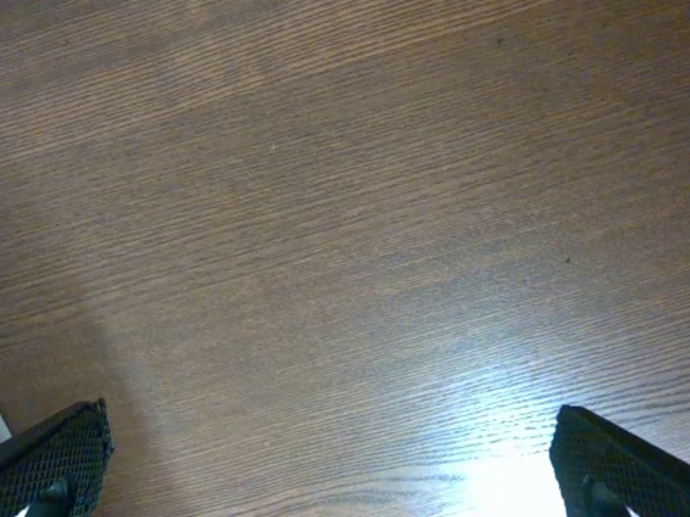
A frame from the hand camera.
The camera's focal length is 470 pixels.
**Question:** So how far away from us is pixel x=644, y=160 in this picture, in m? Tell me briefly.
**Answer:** About 0.29 meters.

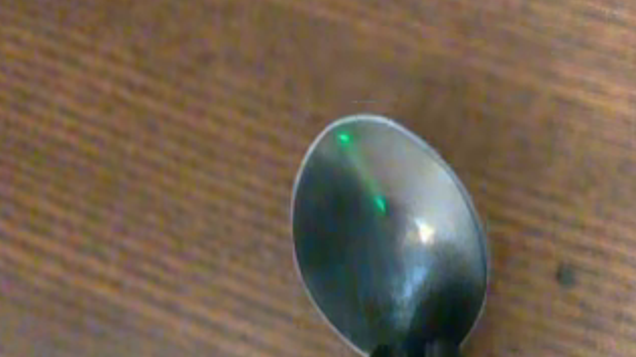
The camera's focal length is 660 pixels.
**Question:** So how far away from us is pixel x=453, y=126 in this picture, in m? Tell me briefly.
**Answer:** About 0.10 meters.

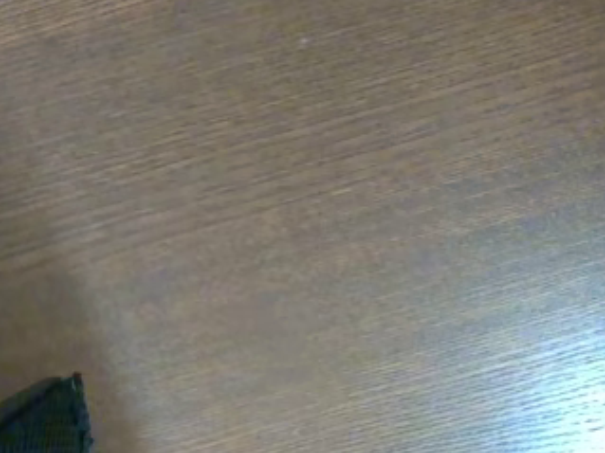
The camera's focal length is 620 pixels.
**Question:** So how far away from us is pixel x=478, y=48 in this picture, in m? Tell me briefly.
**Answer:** About 0.27 meters.

